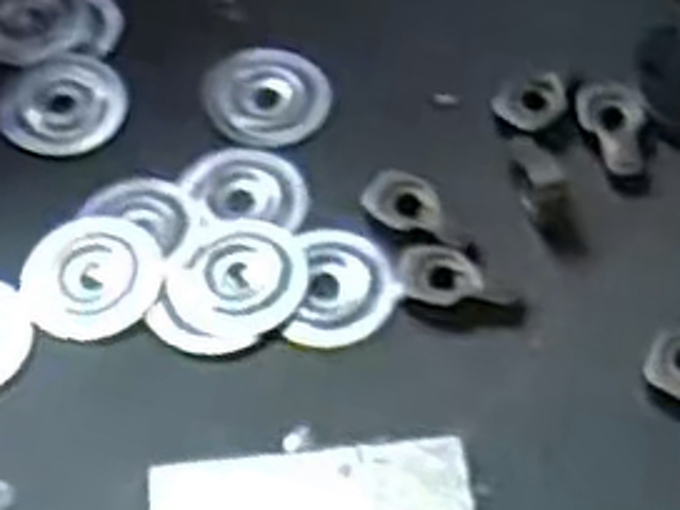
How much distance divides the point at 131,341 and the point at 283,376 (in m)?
0.039

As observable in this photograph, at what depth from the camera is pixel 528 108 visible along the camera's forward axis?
1.385 feet

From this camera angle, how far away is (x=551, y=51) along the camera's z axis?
434 millimetres

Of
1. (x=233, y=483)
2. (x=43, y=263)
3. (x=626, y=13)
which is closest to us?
(x=233, y=483)

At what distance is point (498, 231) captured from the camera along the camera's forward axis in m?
0.401

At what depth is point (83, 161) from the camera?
420 millimetres

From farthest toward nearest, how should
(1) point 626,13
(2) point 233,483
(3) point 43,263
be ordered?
(1) point 626,13
(3) point 43,263
(2) point 233,483

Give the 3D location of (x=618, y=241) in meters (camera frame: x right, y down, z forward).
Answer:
(0.072, -0.004, 0.400)

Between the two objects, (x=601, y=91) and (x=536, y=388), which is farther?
(x=601, y=91)

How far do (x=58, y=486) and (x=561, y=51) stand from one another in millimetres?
184

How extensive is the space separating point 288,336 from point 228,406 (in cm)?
2.4

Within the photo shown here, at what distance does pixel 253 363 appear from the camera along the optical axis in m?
0.383

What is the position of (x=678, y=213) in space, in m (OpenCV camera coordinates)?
(0.089, -0.011, 0.406)

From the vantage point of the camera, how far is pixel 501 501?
1.192ft

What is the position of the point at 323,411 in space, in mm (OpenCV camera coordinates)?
(-4, 38, 376)

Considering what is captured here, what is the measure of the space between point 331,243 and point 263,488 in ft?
0.233

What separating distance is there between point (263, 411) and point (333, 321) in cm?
3.0

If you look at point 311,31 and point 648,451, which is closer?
point 648,451

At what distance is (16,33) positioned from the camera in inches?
17.51

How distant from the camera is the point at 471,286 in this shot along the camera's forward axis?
389mm

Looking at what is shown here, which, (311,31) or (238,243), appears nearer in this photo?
(238,243)

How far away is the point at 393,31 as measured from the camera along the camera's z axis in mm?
442

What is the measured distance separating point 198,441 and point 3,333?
0.060 meters
